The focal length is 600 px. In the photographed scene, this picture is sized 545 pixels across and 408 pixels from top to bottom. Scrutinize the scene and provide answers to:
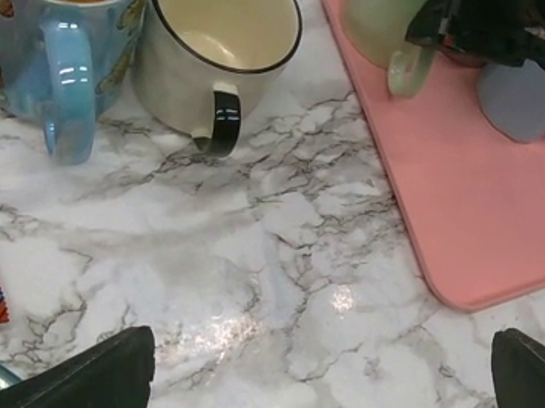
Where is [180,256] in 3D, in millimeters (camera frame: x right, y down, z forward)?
(-56, 34, 381)

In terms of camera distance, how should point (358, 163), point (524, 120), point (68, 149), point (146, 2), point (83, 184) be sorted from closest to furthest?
point (68, 149)
point (146, 2)
point (83, 184)
point (358, 163)
point (524, 120)

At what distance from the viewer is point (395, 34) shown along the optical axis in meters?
0.465

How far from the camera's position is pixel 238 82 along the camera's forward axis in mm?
350

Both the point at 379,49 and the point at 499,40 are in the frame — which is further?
the point at 379,49

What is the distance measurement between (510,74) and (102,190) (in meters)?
0.339

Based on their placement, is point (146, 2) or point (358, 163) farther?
point (358, 163)

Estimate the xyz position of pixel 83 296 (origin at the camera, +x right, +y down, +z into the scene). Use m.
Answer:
(-0.106, 0.053, 0.351)

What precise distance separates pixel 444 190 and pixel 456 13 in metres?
0.163

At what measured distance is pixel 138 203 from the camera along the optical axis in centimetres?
38.5

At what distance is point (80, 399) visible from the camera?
0.111 metres

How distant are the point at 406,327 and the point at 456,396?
0.206 ft

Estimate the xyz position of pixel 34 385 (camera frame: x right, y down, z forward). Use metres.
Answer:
(-0.041, 0.032, 0.107)

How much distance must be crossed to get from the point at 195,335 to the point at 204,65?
156 millimetres

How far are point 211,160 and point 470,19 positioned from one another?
7.35 inches

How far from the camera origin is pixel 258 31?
16.11 inches

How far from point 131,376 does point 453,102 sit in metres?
0.449

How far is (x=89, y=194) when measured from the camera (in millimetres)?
376

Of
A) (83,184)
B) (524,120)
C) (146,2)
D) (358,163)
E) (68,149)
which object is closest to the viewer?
(68,149)

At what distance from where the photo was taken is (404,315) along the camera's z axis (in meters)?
0.422

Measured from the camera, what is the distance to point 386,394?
393 mm

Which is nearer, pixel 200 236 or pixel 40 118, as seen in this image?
pixel 40 118

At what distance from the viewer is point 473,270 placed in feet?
1.503
